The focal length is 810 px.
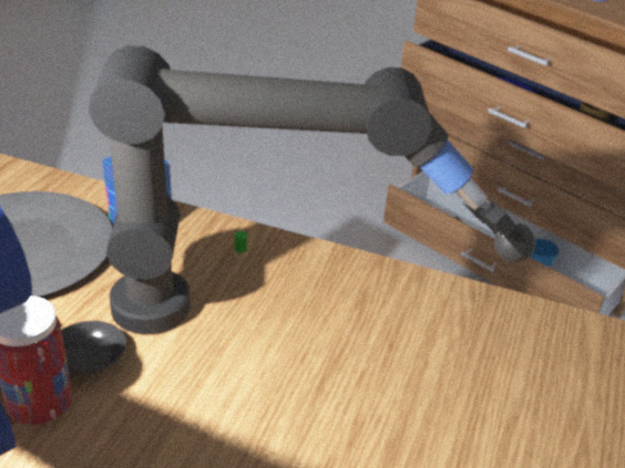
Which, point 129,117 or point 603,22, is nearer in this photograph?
point 129,117

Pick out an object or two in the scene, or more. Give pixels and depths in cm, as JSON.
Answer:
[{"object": "bowl", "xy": [92, 346], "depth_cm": 109.9}, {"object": "jar", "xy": [31, 362], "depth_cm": 93.1}]

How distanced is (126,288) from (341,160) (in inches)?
68.68

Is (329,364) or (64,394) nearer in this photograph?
(64,394)

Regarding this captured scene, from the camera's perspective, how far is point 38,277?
1.21 metres

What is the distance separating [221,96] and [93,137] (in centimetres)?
197.7

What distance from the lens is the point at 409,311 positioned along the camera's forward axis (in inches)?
46.87

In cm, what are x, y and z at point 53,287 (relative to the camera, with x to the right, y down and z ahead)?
(-36.1, 7.4, 117.0)

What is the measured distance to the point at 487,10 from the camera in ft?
6.41

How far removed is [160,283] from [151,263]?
0.05m

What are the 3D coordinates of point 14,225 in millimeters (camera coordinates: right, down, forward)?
(-459, -14, 1300)

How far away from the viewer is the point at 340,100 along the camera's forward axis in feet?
3.25

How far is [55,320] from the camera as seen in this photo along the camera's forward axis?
94.8 cm

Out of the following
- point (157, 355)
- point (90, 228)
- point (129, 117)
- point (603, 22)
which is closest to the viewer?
point (129, 117)

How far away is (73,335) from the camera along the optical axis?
3.624 feet

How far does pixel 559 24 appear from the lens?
2.07 m

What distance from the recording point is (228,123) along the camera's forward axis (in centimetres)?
98.0

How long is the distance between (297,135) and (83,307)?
183.1cm
